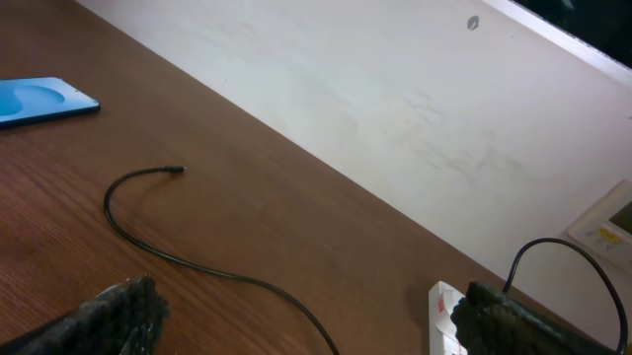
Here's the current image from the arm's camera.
The phone - right of the hand or not? Return a boolean.

False

How far forward of the tool tip is the phone, along the tool axis? A rough figure will do. Write numbers in words.

Twenty-nine centimetres

